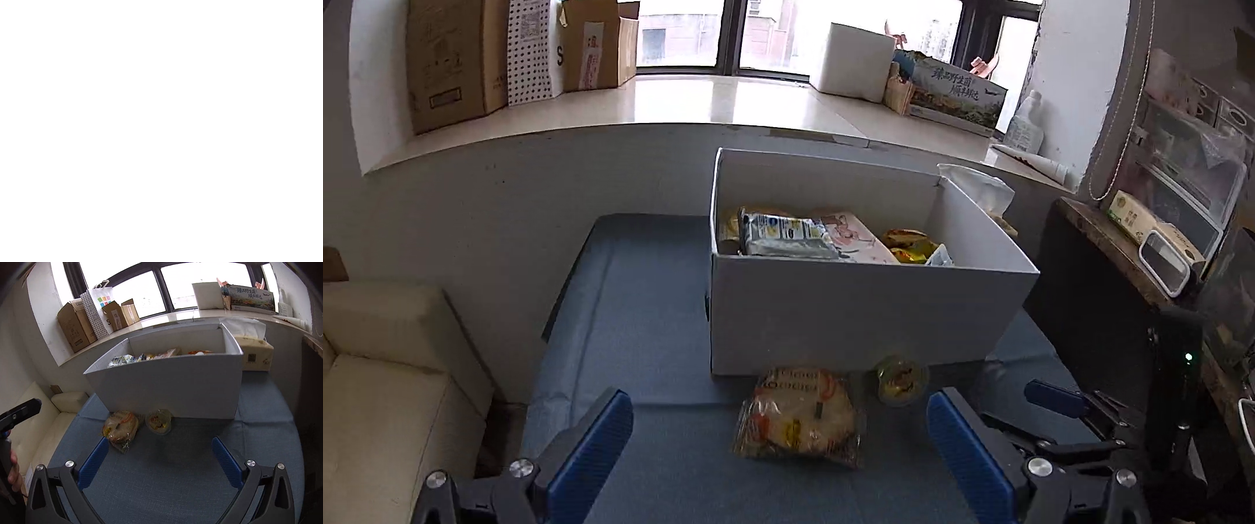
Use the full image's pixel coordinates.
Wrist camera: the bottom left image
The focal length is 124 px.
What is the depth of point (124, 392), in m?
0.221
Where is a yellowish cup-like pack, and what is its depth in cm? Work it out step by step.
Position in the image: (159, 422)
Edge pixels: (145, 421), (171, 422)
Size in pixels = sqrt((171 - 145)^2 + (422 - 421)^2) = 26 px
Real size ≈ 4.4 cm
Distance from the camera = focal length * real size / size in pixels = 124 * 4.4 / 26 = 21.0 cm
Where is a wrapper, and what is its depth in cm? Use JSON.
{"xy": [121, 427], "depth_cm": 22.5}
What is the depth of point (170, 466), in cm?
16.7
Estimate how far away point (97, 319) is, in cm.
61.6
